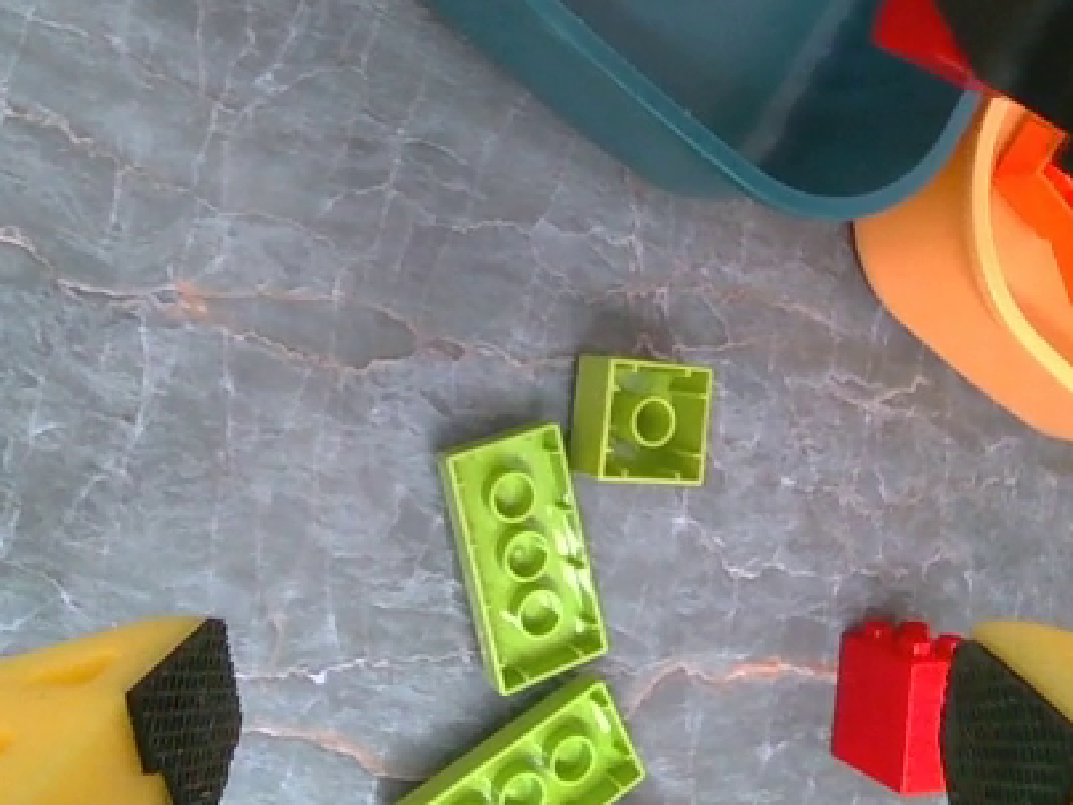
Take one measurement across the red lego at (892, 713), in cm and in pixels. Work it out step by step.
Real size ≈ 4.7 cm
Endpoints: (885, 785), (902, 621)
Size in the image = √((902 - 885)² + (785 - 621)²) = 165 px
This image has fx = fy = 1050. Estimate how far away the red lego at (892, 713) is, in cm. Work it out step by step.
Distance = focal length × real size / size in the image = 1050 × 4.7 / 165 = 29.9 cm
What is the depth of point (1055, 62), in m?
0.16
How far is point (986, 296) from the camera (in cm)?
27.2
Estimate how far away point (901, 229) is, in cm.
30.2
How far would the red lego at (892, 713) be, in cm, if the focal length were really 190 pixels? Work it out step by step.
Distance = focal length × real size / size in the image = 190 × 4.7 / 165 = 5.4 cm
